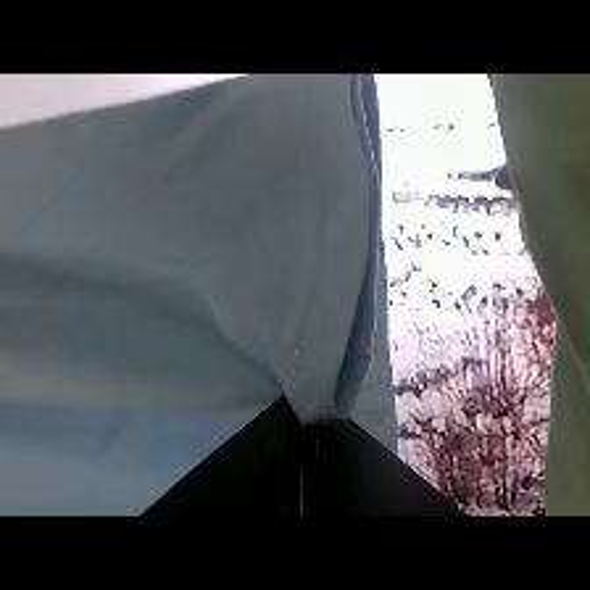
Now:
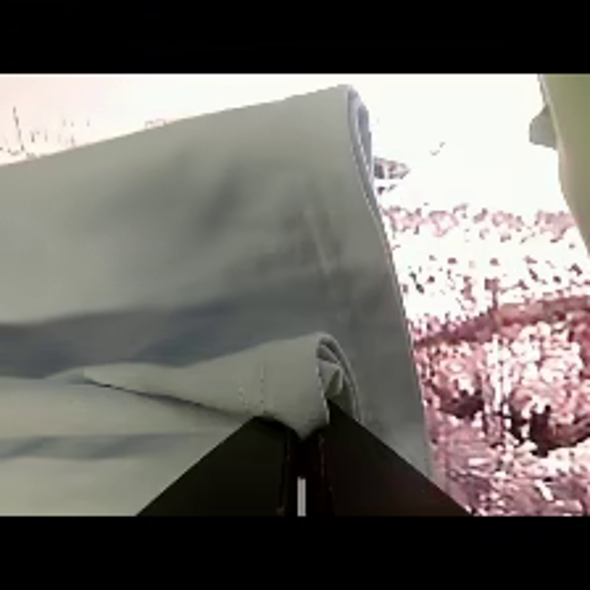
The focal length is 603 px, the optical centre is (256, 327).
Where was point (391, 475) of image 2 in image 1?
on the gripper
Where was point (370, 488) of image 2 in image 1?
on the gripper
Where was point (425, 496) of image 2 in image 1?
on the gripper
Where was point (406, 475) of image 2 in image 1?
on the gripper
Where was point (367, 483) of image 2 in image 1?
on the gripper
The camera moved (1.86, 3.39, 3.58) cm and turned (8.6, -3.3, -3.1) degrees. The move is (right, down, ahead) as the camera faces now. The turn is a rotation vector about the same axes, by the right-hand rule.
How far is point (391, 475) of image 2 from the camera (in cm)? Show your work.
In image 1: it moves with the camera, so can't triangulate
Depth by eye ≈ 11.2 cm
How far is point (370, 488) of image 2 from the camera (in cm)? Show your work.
In image 1: it moves with the camera, so can't triangulate
Depth by eye ≈ 10.7 cm
